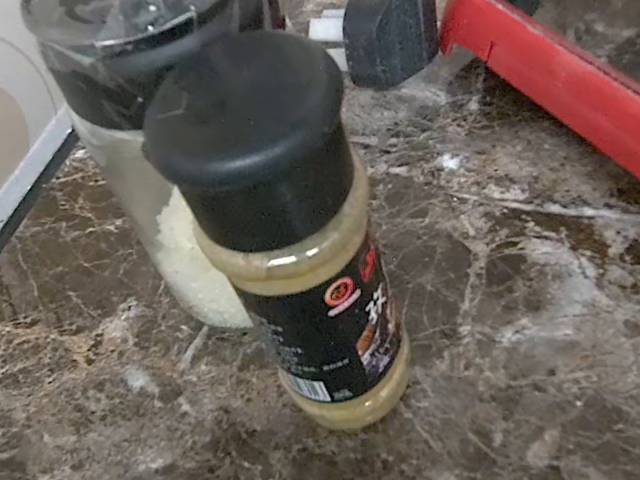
The small seasoning bottle located at (x=245, y=138) — how wide is it in reality in cm? Format: JSON
=> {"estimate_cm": 4}
What's the distance to the small seasoning bottle located at (x=245, y=138) from the camera position in cm? Format: JSON
=> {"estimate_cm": 13}
